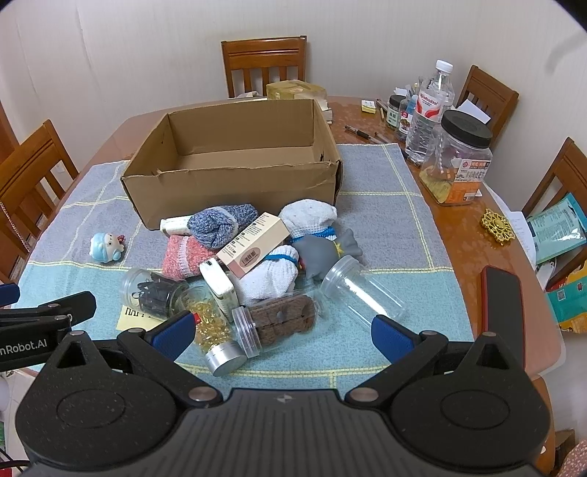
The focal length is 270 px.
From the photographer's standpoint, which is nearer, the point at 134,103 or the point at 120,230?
the point at 120,230

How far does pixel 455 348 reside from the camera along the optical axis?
7.8 centimetres

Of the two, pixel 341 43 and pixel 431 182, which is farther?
pixel 341 43

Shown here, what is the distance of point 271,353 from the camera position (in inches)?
10.89

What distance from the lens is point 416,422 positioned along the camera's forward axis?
1.69 inches

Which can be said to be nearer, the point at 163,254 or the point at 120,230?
the point at 163,254

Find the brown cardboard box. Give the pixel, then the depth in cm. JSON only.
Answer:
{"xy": [235, 191], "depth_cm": 33.2}

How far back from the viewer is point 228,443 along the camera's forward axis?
0.133 feet

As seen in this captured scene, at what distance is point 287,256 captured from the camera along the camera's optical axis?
29.3cm

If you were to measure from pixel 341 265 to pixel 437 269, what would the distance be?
156 millimetres

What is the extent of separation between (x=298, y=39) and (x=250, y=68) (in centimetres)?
26.3

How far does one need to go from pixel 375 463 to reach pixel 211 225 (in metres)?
0.286

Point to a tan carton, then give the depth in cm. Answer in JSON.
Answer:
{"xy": [255, 244], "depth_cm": 28.6}

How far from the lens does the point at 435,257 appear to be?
1.125 ft

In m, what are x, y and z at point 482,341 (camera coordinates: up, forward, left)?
(-0.031, 0.072, -0.067)

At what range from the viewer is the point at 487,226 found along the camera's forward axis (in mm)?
367

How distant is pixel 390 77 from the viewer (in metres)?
1.092

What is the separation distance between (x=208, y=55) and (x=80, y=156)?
109.9 centimetres

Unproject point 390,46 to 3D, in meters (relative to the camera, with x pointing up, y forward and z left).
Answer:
(0.979, 0.957, -0.505)
